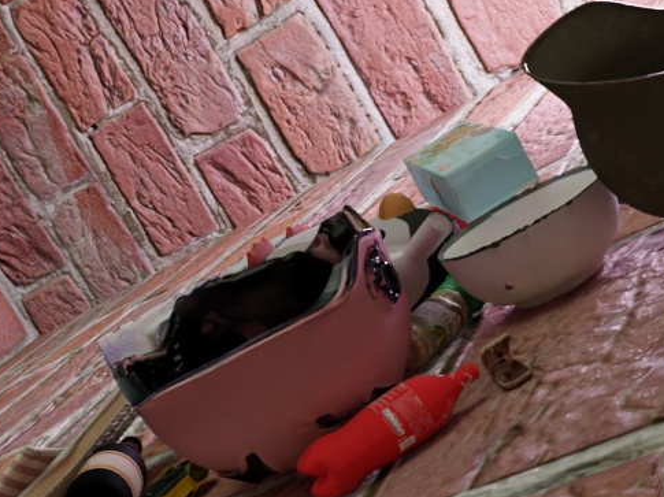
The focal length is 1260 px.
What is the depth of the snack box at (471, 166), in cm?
115.0
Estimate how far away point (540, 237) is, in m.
0.994
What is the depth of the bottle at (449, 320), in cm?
106.6
